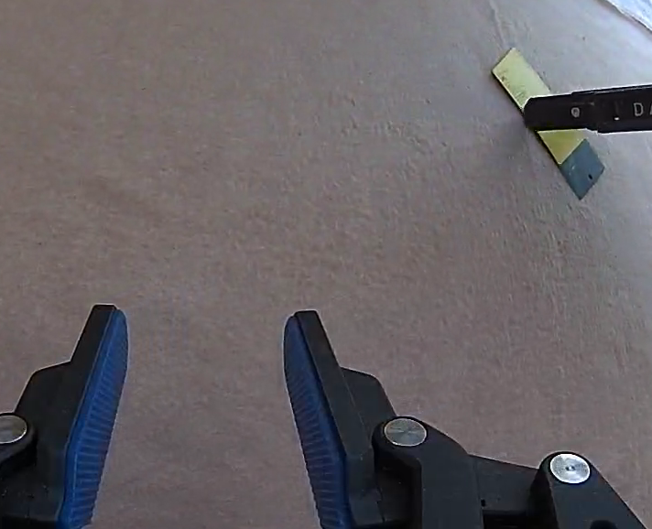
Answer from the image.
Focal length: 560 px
Operator: Would you say the point at [492, 514] or the point at [570, 179] is farther from the camera?
(A) the point at [570, 179]
(B) the point at [492, 514]
Robot: (A) the point at [570, 179]
Operator: Would you say the point at [152, 358] or the point at [345, 169] is farther from the camera?
(A) the point at [345, 169]
(B) the point at [152, 358]
Robot: (A) the point at [345, 169]
Operator: Would you say the point at [161, 19] or the point at [540, 343] is farther from the camera?
(A) the point at [161, 19]
(B) the point at [540, 343]
Robot: (B) the point at [540, 343]
Operator: What depth would a depth sensor at the camera report for the point at [309, 99]?
(A) 914 millimeters
(B) 583 millimeters
(C) 237 millimeters
(D) 372 millimeters
Robot: (C) 237 millimeters
Operator: Compute the norm of the vector from the point at [161, 19] to the point at [345, 169].
(A) 168 millimeters
(B) 102 millimeters
Robot: (B) 102 millimeters
Operator: Measure how far the point at [570, 179] and the point at [540, 343] are from each other.
(A) 111 millimeters
(B) 71 millimeters
Robot: (A) 111 millimeters
